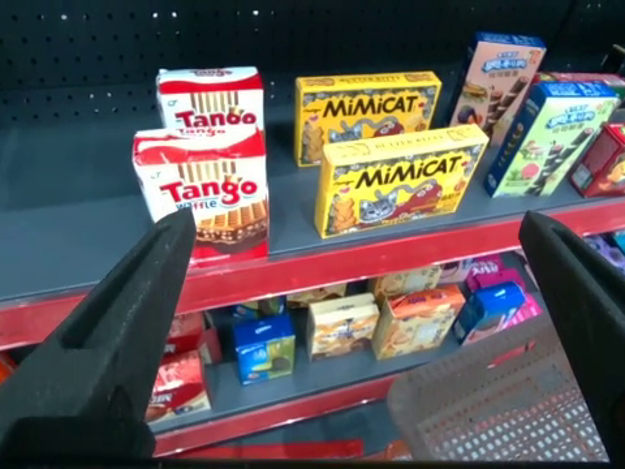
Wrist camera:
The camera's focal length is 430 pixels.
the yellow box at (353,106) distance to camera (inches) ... 20.2
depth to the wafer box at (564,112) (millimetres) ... 454
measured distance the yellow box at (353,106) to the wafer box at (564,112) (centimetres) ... 23.0
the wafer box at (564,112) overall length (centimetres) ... 14.7
